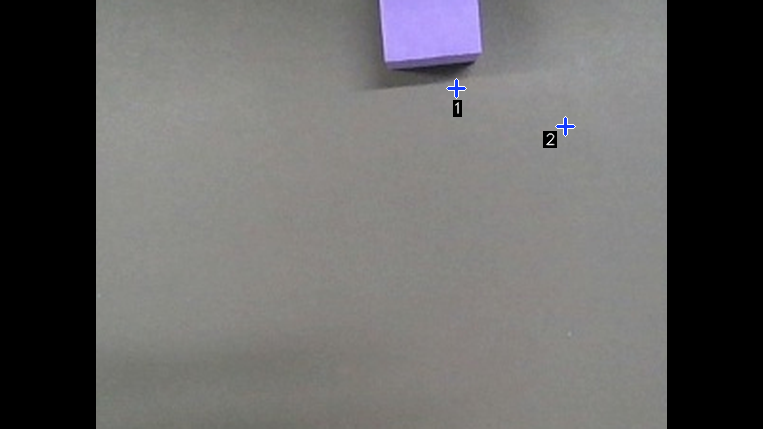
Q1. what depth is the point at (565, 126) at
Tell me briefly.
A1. Estimated at 52.2 centimeters.

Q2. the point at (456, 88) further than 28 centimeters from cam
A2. yes

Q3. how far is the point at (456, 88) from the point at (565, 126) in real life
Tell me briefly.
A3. Looks like 8.1 centimeters.

